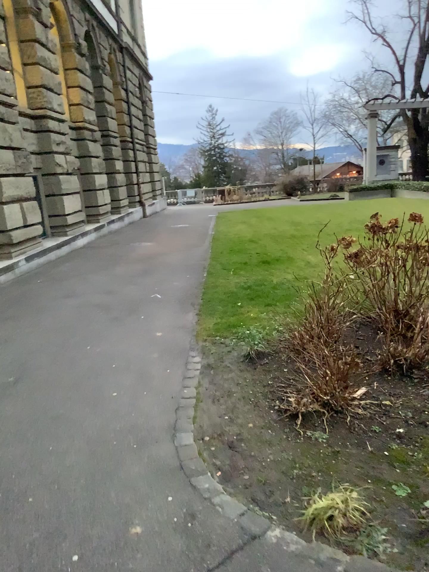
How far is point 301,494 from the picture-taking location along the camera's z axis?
231cm

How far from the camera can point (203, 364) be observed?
405 centimetres

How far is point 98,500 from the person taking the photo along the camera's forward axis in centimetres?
237

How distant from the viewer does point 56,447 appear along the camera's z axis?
2.89 metres

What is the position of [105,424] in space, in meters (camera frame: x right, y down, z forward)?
(-0.71, 0.95, 3.11)

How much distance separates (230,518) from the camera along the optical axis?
218 centimetres

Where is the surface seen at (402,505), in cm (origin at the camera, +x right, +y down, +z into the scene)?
(86, 103, 217)

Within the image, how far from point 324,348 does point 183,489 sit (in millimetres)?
1426

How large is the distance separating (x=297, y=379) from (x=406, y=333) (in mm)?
1009

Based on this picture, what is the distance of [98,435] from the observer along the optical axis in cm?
298

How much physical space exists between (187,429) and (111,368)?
4.17ft

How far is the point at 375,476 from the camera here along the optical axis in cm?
238

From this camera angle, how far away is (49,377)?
12.9ft

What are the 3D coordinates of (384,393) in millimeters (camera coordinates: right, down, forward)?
(1138, 756, 3168)

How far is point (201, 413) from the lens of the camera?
3.20m

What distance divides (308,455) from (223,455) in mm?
472

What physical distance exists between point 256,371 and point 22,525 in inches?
79.9
